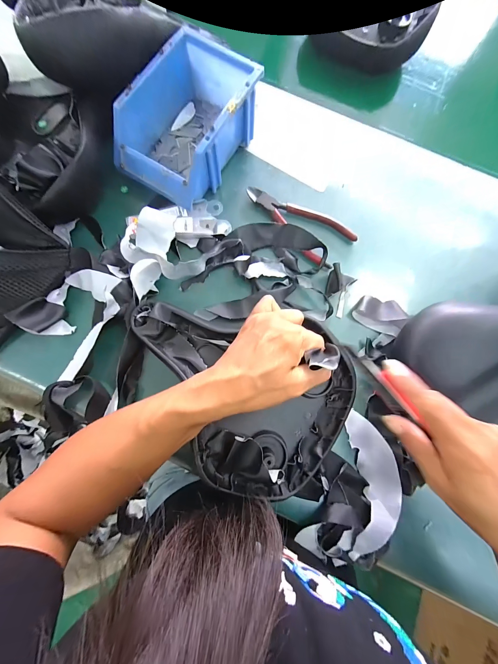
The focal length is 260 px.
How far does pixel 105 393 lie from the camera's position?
0.296m

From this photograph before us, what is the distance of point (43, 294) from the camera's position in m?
0.307

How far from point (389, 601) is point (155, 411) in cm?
133.1

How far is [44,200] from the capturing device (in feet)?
0.950

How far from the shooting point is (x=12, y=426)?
654 mm

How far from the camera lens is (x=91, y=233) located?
34.8cm

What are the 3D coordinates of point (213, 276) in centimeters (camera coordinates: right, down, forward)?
(-4.7, -7.3, 34.1)

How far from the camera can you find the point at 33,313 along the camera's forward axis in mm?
299

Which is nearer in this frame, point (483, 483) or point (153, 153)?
point (483, 483)

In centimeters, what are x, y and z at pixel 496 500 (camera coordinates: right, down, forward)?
(17.0, 11.6, 17.9)

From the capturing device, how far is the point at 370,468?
294 mm

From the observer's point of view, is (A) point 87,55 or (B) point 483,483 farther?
(A) point 87,55

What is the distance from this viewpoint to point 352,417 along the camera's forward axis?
0.309 m

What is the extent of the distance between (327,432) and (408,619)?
3.987ft

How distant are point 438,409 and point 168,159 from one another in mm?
425

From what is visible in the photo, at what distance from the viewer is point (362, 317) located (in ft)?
1.081

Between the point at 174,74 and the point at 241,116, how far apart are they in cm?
10.3

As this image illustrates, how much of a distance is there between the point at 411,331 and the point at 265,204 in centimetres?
24.2

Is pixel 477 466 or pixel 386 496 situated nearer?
pixel 477 466

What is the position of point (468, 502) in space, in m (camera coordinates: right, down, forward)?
(0.157, 0.122, 0.186)

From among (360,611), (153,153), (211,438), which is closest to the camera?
(360,611)

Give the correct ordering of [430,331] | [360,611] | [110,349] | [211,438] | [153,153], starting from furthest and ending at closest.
[153,153] > [110,349] > [430,331] > [211,438] > [360,611]

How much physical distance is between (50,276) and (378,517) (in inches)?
18.02
